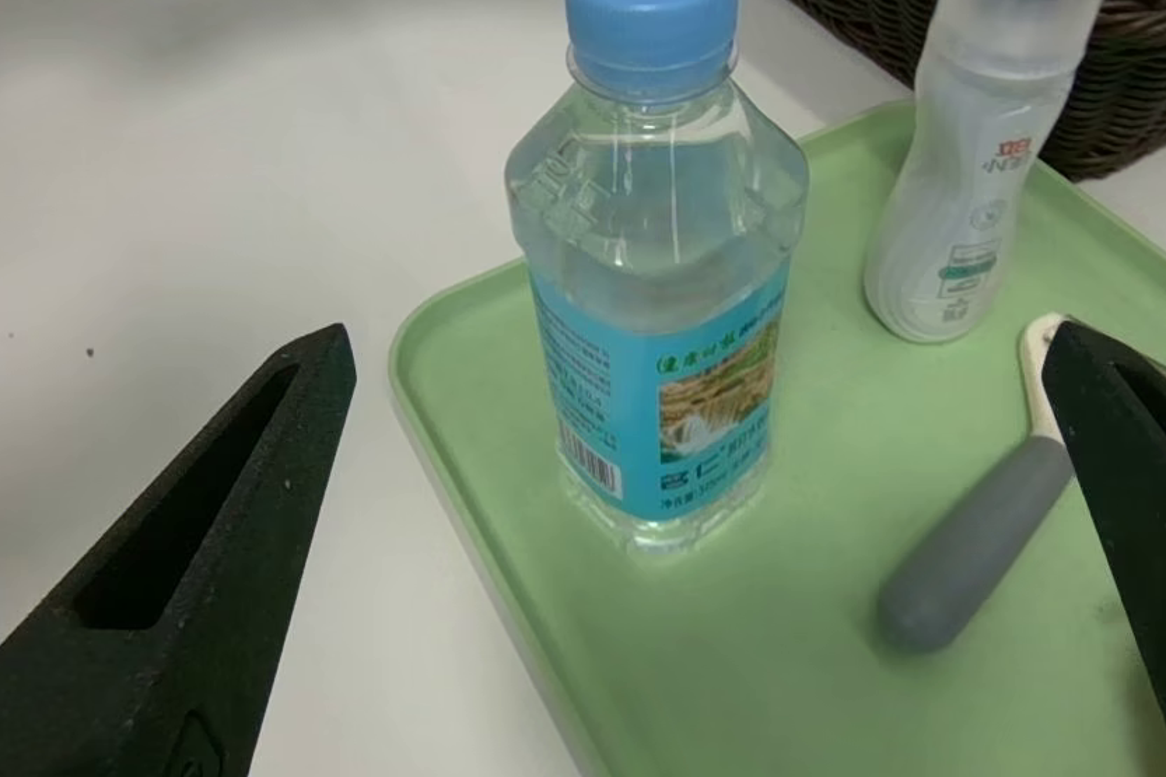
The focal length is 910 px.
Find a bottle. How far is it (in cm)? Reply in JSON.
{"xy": [657, 178], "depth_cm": 18.5}
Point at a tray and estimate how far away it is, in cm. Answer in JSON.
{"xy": [794, 752], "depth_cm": 24.6}
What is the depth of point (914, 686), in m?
0.254
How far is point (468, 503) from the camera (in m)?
0.298
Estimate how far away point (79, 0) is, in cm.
52.2
